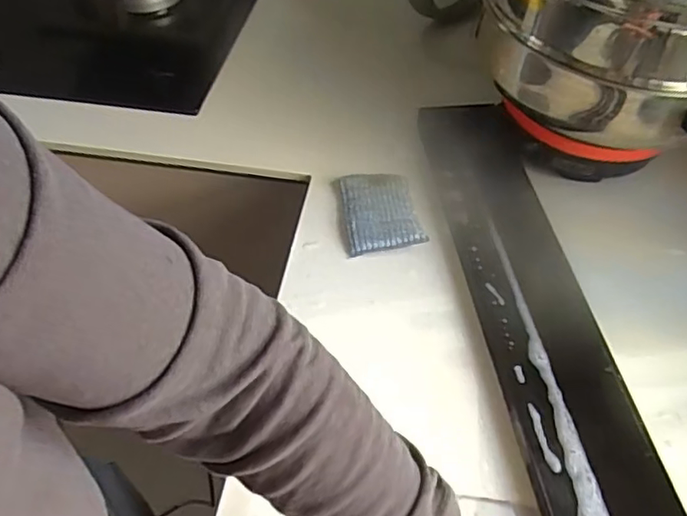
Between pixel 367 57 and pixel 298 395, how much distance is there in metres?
0.834

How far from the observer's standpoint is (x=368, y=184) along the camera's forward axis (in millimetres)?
704

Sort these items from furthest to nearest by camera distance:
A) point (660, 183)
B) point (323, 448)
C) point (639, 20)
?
point (660, 183)
point (639, 20)
point (323, 448)

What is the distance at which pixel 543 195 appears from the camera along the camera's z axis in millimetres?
748

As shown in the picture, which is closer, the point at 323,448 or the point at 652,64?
the point at 323,448

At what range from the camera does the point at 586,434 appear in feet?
1.738

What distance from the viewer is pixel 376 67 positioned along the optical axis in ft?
3.294

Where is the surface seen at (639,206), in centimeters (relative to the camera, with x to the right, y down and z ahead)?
(39.6, -7.0, 73.9)

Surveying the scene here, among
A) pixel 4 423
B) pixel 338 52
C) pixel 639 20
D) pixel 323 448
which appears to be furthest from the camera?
pixel 338 52

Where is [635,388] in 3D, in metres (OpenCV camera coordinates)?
(0.287, 0.126, 0.555)

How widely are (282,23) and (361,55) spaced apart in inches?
7.07

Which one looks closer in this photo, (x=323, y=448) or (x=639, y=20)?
(x=323, y=448)

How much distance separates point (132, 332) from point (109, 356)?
13 mm

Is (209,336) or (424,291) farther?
(424,291)

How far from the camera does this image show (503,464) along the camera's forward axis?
51.7cm

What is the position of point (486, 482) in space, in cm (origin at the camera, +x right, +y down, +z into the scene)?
(12.6, 19.4, 50.8)

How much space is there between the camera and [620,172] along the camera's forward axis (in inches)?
28.47

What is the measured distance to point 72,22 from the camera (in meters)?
0.910

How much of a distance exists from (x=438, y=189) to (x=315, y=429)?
1.571ft

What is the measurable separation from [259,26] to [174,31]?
24.9cm

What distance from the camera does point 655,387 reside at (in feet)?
1.833

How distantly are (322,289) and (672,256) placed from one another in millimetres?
488

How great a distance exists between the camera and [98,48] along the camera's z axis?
912mm
